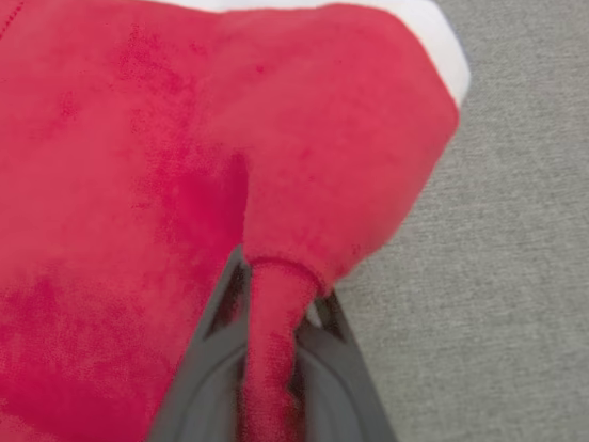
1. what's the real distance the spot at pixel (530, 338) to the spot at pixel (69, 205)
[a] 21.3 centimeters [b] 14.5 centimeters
b
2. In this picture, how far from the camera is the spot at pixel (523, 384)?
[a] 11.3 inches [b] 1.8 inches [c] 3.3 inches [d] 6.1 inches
d
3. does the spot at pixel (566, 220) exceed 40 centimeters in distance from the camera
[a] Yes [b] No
b
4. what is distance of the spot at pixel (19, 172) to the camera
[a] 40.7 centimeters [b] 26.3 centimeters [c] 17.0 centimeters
c
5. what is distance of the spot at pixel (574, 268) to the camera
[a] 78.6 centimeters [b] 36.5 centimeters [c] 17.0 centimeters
c
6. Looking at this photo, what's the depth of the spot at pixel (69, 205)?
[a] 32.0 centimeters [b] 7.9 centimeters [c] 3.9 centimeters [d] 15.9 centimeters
d
